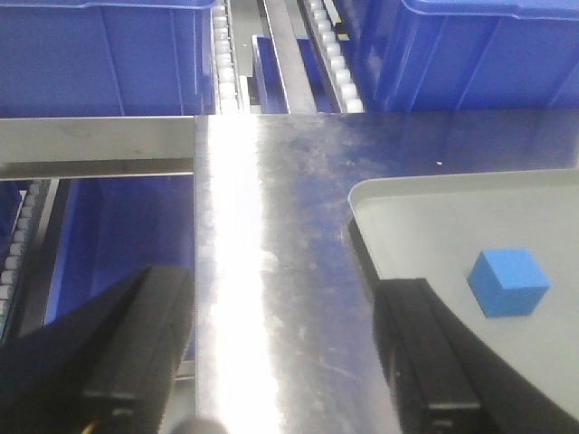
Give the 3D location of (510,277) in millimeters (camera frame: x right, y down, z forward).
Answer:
(164, 56, 311)

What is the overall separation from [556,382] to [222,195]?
0.296 metres

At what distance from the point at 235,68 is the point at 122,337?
0.592 m

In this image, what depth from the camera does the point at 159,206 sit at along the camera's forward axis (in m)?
1.178

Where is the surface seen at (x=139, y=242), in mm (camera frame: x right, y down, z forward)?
(-325, 111, 1085)

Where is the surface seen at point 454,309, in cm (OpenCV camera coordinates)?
(13.5, 8.5, 33.5)

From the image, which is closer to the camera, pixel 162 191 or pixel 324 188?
pixel 324 188

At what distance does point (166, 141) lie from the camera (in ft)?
1.811

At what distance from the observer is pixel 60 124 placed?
508mm

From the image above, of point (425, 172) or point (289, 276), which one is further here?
point (425, 172)

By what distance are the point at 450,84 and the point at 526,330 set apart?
320 mm

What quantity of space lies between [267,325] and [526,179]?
0.307 m

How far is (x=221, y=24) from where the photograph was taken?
720 millimetres

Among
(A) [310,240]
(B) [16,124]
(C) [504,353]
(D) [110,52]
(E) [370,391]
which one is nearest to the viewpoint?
(E) [370,391]

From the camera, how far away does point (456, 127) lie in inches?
21.19

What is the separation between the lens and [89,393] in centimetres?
7.7

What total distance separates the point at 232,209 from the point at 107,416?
1.084ft

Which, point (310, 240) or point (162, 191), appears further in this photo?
point (162, 191)

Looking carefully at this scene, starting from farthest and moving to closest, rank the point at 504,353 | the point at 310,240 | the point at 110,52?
the point at 110,52 > the point at 310,240 > the point at 504,353

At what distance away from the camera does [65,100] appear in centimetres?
49.4

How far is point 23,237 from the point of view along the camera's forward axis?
1074mm

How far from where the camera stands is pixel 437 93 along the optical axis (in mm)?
548

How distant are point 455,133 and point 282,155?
0.706 feet
